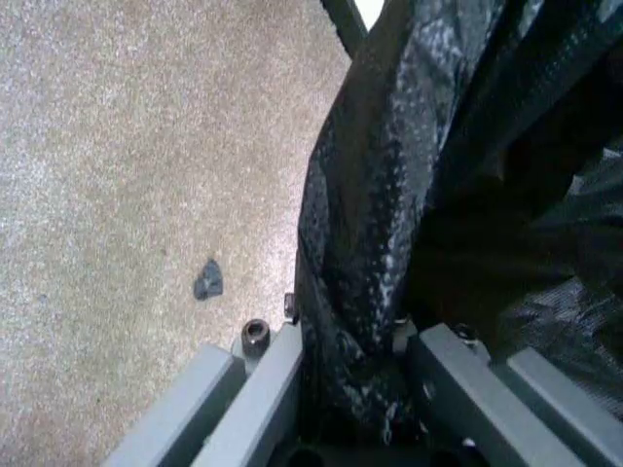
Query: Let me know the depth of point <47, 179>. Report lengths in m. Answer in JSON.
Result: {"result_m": 0.291}
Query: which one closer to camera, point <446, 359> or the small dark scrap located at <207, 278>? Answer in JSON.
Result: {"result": "point <446, 359>"}
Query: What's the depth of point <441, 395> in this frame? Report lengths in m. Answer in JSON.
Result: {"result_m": 0.078}
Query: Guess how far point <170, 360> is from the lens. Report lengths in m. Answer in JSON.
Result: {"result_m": 0.425}
